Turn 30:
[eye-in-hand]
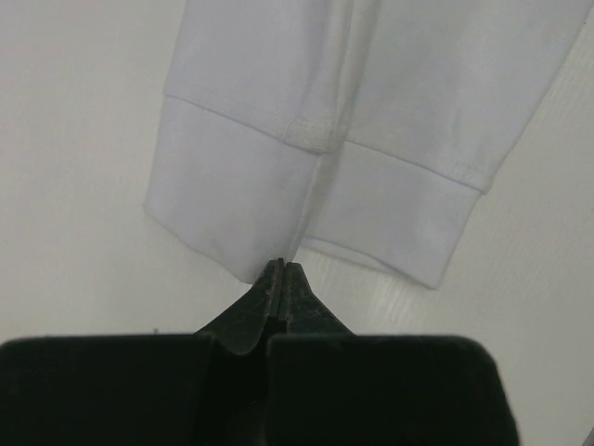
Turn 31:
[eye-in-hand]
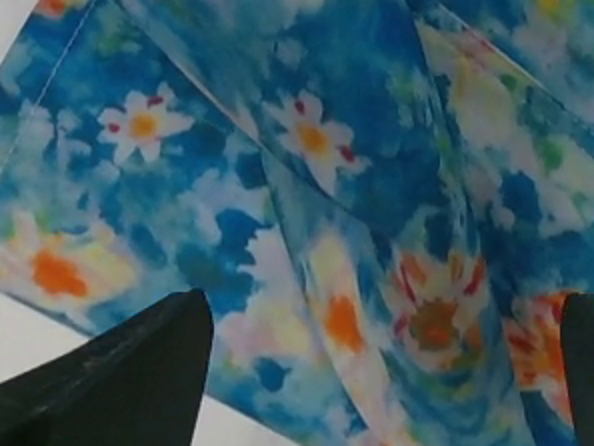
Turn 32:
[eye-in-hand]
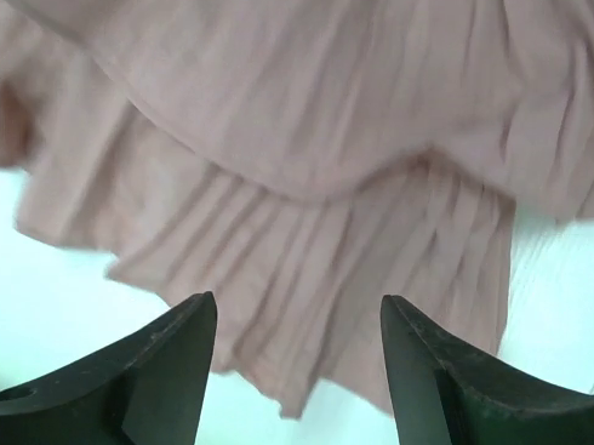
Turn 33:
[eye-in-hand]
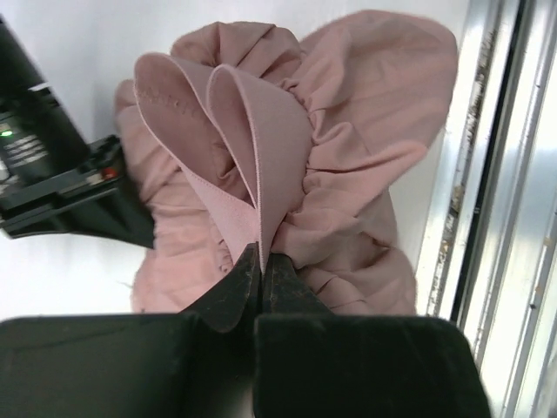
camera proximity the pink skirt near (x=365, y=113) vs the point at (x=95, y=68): the pink skirt near (x=365, y=113)
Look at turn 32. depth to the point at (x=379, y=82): 23.0 cm
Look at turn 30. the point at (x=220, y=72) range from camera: 20.2 cm
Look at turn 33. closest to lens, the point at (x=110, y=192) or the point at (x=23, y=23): the point at (x=110, y=192)
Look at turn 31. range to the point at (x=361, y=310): 17.6 cm
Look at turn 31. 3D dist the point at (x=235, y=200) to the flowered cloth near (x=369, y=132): 7.3 cm
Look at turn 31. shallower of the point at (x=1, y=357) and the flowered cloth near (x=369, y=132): the flowered cloth near (x=369, y=132)
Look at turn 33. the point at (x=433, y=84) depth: 15.8 cm
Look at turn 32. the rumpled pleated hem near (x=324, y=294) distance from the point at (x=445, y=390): 18.9 cm
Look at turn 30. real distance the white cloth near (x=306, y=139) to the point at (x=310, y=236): 6.2 cm
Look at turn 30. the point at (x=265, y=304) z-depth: 9.6 cm
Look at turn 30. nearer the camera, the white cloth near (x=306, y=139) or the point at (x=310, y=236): the white cloth near (x=306, y=139)
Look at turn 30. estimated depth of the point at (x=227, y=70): 20.1 cm
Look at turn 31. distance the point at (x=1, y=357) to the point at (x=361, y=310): 13.2 cm
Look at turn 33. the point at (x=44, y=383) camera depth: 3.0 cm
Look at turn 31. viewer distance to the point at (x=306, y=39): 12.9 cm
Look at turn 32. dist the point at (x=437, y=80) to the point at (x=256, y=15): 9.0 cm
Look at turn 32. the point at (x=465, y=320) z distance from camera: 23.4 cm
